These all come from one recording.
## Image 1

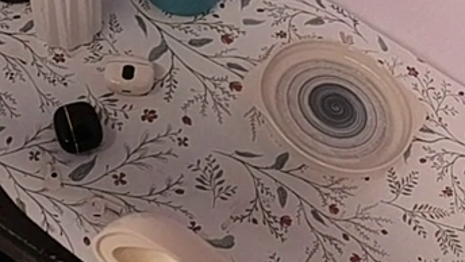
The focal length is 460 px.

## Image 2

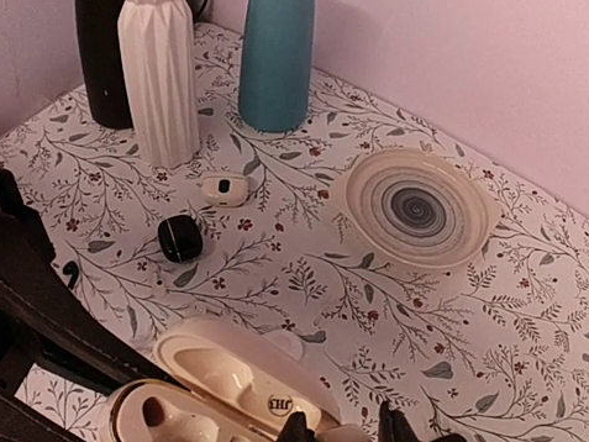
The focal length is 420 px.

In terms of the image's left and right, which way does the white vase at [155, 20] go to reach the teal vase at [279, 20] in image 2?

right

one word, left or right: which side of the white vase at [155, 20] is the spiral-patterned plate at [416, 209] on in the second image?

right

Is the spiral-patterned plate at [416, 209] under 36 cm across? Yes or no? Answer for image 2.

yes

